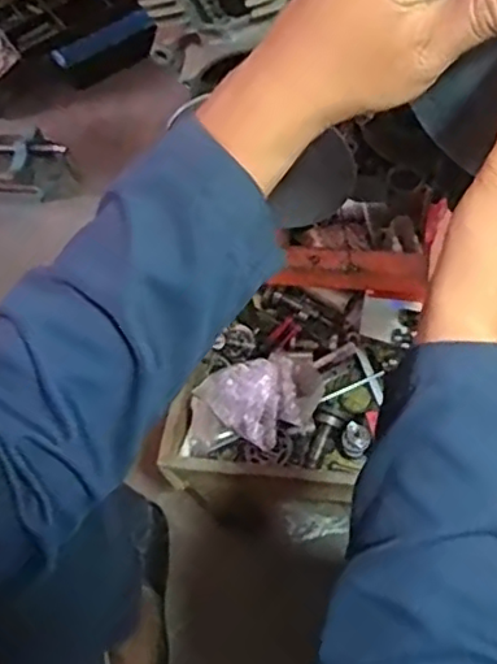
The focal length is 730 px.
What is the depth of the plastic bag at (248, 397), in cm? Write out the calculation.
Edges: (192, 391), (324, 391)
Real size ≈ 16.6 cm
Size in the image = 324 - 192 = 132 px
Distance = focal length · real size / size in the image = 730 · 16.6 / 132 = 91.8 cm
